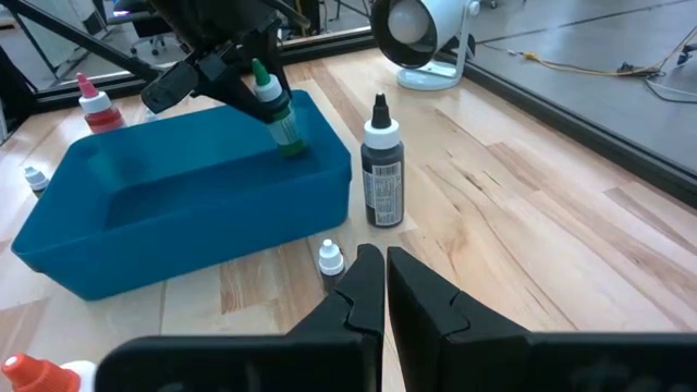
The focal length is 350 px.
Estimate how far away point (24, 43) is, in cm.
330.4
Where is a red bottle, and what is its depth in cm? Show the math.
Pixel: (102, 114)
Endpoints: (84, 109), (106, 96)
Span in the image = √((106 - 84)² + (109 - 96)²) = 26 px
True span ≈ 2.7 cm
Depth = focal length × true span / span in the image = 350 × 2.7 / 26 = 36.3 cm
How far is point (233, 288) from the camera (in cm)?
28.4
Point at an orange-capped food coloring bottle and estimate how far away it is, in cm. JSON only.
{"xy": [35, 375], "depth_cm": 11.7}
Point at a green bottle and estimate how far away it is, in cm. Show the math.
Pixel: (272, 96)
Endpoints: (257, 58), (296, 154)
Span in the image = √((296 - 257)² + (154 - 58)²) = 104 px
True span ≈ 11.6 cm
Depth = focal length × true span / span in the image = 350 × 11.6 / 104 = 39.0 cm
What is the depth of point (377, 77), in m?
0.613
